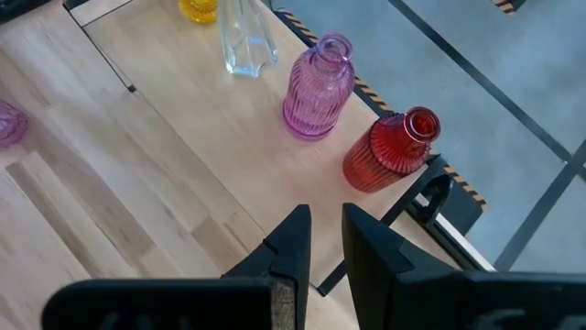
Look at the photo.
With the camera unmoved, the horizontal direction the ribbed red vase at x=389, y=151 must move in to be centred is left.
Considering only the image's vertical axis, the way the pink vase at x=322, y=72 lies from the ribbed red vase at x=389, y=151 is up.
